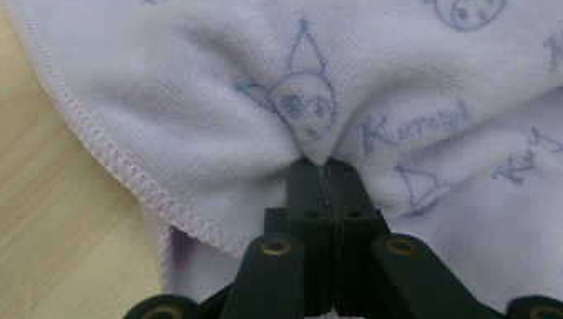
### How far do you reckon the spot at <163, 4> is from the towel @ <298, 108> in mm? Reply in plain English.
About 52 millimeters apart.

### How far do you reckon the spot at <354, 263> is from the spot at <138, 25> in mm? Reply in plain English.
About 89 millimeters apart.

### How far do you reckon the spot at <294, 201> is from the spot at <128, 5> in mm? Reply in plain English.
About 84 millimeters apart.

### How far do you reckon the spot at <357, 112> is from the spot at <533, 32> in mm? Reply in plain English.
About 70 millimeters apart.

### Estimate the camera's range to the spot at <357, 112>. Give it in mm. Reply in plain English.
I'd estimate 105 millimeters.

